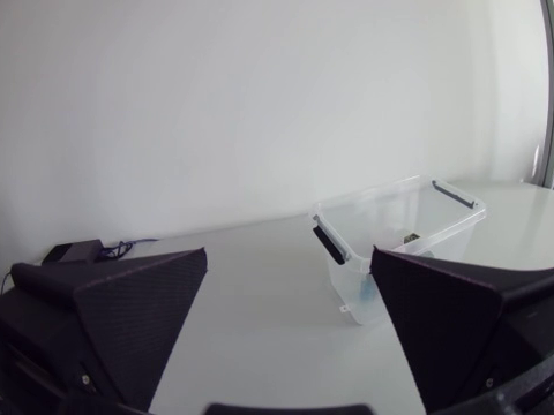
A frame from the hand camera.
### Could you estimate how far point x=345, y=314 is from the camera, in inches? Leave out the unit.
17.5

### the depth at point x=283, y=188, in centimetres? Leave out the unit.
75.7

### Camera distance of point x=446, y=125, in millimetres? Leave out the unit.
720

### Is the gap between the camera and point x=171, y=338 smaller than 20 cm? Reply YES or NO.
YES

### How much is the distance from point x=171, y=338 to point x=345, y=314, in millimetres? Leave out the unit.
430

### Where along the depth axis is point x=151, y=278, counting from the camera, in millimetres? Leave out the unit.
67

